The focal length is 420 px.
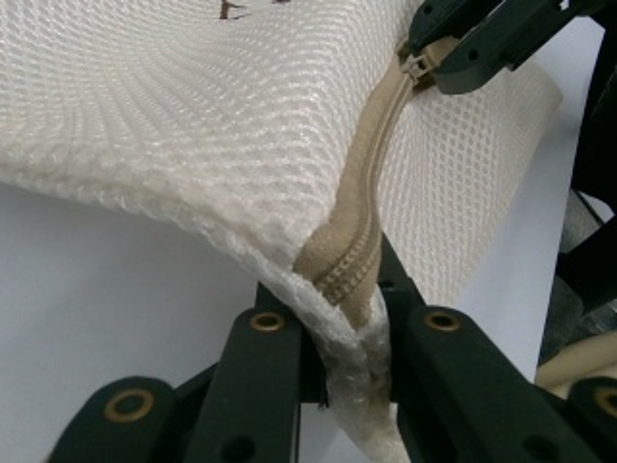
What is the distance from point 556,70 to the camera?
0.31 meters

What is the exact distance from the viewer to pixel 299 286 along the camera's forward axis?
69mm

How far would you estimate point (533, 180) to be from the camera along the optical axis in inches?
8.59

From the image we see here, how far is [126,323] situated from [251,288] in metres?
0.03

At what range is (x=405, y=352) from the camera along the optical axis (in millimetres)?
67

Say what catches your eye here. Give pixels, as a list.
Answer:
- zipper [365,205]

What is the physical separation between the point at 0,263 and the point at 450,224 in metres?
0.14

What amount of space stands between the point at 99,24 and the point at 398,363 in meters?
0.13

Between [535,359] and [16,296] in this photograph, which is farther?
[535,359]

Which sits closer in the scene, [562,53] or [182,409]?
[182,409]

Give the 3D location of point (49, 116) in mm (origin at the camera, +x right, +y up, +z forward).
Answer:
(-59, 26, 92)

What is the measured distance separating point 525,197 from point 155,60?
0.576 feet

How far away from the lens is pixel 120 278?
0.339ft

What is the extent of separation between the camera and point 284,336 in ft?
0.22

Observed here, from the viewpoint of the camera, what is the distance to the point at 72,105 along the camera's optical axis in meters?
0.10

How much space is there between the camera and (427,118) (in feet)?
0.53

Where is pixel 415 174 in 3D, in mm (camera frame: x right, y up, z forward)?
(38, 20, 150)

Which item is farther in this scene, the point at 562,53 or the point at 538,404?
the point at 562,53
